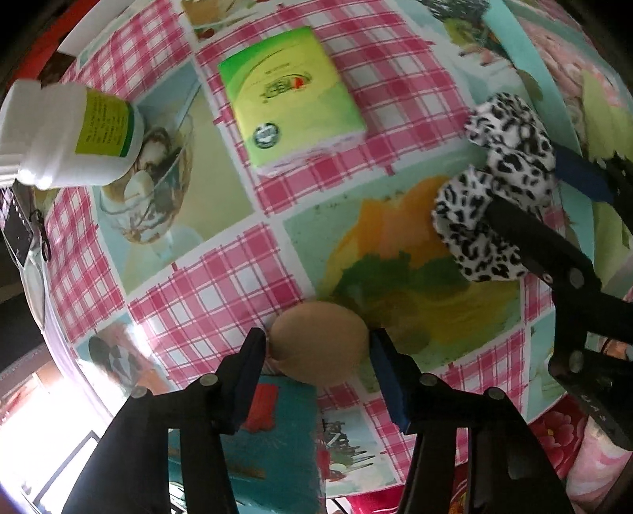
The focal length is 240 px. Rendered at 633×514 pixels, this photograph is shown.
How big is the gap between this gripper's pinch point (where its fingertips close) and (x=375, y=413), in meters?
0.072

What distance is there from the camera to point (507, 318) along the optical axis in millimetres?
113

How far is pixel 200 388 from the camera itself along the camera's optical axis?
70 millimetres

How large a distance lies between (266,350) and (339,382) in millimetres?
44

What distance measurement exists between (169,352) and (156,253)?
0.225 feet

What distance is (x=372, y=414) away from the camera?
13.8 cm

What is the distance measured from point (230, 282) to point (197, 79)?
0.122 meters

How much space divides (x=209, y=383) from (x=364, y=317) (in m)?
0.079

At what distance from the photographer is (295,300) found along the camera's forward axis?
0.119 m

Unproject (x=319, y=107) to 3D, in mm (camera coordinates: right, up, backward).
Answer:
(1, 61, -75)

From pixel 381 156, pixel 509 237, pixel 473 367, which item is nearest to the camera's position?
pixel 509 237

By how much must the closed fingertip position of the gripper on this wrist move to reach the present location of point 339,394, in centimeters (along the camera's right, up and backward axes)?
(1.5, -4.1, -0.5)

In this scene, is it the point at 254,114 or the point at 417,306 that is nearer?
the point at 254,114

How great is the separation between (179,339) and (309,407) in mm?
90

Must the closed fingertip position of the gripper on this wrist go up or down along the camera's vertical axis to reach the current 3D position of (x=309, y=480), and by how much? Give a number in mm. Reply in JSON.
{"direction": "down", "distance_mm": 45}

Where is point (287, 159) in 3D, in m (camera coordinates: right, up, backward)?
(-0.011, 0.043, -0.086)

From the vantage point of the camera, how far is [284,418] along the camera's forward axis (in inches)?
3.74

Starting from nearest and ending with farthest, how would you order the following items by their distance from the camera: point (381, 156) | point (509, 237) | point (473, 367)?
point (509, 237) → point (381, 156) → point (473, 367)

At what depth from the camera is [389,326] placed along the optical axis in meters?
0.119

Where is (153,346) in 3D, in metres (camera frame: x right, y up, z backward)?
(-0.114, -0.053, -0.138)

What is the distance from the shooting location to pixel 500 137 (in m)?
0.065

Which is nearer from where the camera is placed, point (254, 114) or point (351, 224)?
point (254, 114)

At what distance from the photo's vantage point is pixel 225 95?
0.316ft

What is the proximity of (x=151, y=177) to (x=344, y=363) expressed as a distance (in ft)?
0.488

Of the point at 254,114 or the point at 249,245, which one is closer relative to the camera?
the point at 254,114

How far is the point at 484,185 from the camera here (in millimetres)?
72

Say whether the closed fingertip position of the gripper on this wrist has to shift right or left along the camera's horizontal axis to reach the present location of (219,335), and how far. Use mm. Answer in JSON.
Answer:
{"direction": "left", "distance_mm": 55}
